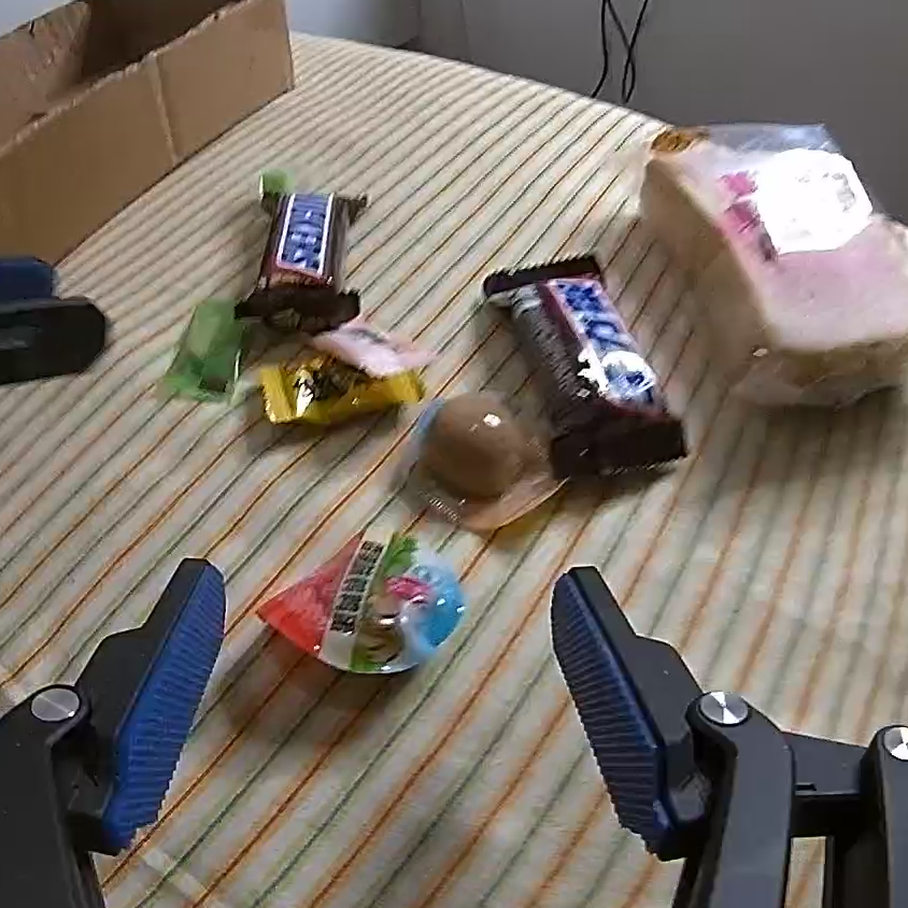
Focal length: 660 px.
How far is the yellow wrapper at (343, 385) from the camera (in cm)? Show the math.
Physical size: about 4.5 cm
Opposite edges: (264, 399), (417, 373)
Size in the image = sqrt((417 - 264)^2 + (399 - 373)^2) = 155 px
Distance from the camera = focal length * physical size / size in the image = 660 * 4.5 / 155 = 19.2 cm
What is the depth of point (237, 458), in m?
0.185
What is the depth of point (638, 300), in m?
0.215
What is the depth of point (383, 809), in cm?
12.4
